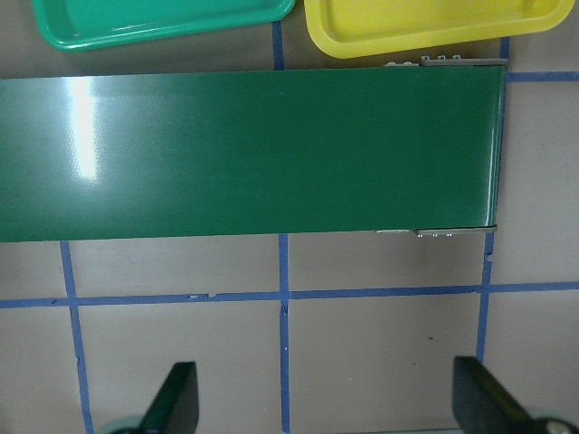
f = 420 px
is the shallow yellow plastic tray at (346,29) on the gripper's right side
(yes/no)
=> yes
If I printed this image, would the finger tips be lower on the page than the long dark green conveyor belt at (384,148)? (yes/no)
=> yes
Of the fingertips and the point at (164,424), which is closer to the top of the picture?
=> the fingertips
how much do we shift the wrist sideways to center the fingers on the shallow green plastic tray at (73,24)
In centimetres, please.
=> left by 23.2 cm
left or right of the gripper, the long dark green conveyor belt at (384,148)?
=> right
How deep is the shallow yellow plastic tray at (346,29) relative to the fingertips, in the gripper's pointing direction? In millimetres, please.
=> roughly 295 mm
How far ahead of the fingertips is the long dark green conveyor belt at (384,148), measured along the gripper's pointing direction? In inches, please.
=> roughly 9.5 in
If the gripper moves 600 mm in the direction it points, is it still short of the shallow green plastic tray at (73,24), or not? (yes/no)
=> no
